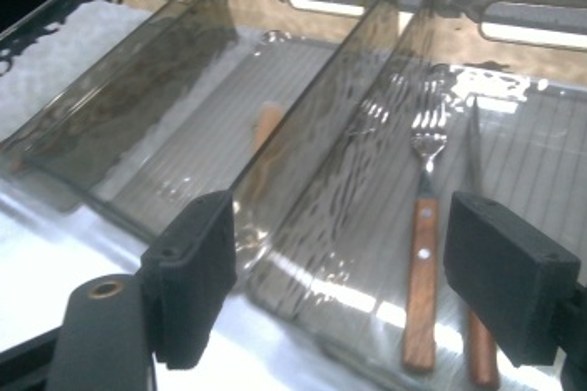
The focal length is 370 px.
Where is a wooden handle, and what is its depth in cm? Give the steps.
Location: (418, 343)
Endpoints: (418, 370), (424, 199)
Apparent size = √((424 - 418)² + (370 - 199)²) = 171 px
Physical size ≈ 9.7 cm
Depth = focal length × physical size / apparent size = 370 × 9.7 / 171 = 21.0 cm
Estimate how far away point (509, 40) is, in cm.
27.6
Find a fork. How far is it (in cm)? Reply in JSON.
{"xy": [428, 136], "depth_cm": 27.4}
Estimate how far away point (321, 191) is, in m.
0.192
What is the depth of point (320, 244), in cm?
21.7
